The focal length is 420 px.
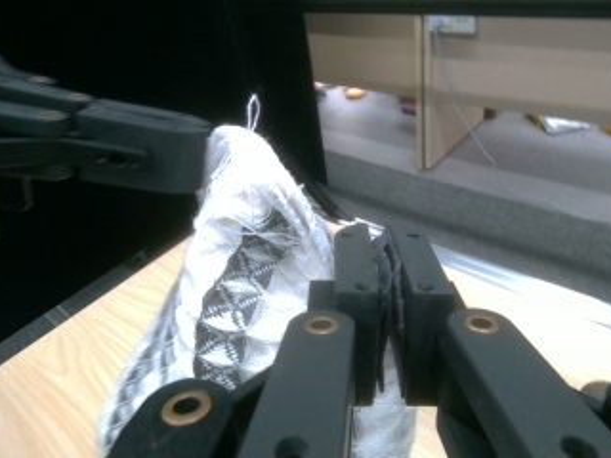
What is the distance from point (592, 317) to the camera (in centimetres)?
108.4

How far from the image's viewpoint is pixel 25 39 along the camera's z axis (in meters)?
0.995

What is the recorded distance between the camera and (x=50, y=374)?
0.475 meters

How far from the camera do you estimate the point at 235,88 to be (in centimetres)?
144.4

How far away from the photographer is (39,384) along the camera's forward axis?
467mm

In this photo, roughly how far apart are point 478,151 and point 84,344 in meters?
1.771

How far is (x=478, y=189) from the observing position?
63.68 inches

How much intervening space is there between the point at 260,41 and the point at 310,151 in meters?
0.395

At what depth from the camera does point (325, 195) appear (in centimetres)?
158.8

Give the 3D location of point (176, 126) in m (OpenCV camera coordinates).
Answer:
(-0.044, -0.035, 0.146)

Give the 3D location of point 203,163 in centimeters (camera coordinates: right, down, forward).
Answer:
(-3.6, -2.3, 15.0)

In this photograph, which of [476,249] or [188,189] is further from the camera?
[476,249]

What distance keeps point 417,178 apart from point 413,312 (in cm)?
176.6

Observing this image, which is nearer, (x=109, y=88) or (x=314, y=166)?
(x=109, y=88)

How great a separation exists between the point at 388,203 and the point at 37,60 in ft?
3.943

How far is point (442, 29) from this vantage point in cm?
143.4

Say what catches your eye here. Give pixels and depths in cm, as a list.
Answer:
- cloth (241, 258): 12.0 cm

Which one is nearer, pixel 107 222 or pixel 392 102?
pixel 107 222
